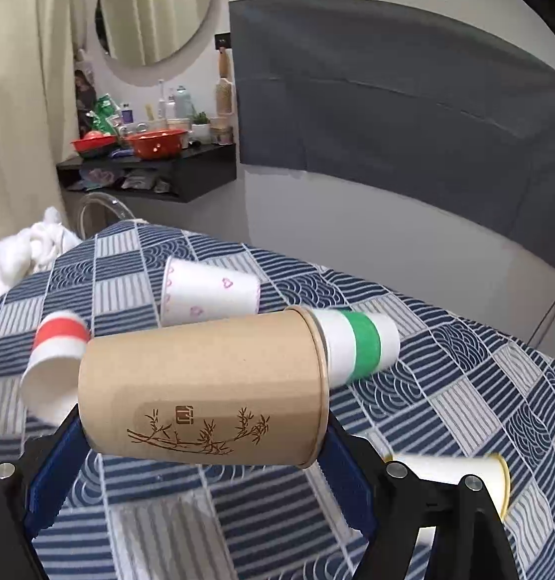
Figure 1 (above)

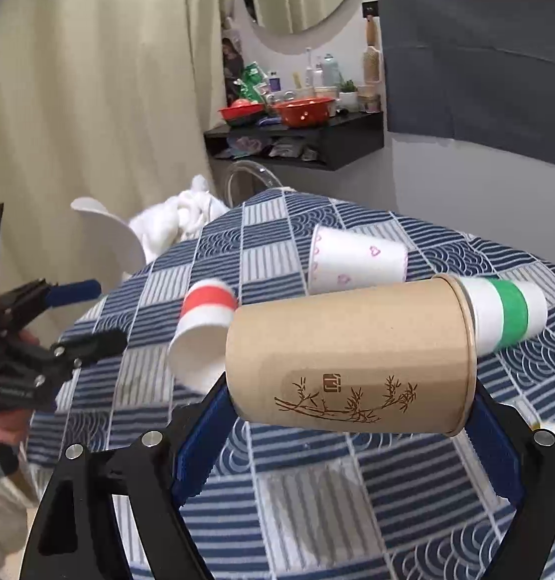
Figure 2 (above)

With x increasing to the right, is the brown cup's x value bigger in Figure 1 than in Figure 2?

no

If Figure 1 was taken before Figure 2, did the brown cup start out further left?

yes

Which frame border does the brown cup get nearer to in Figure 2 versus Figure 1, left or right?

right

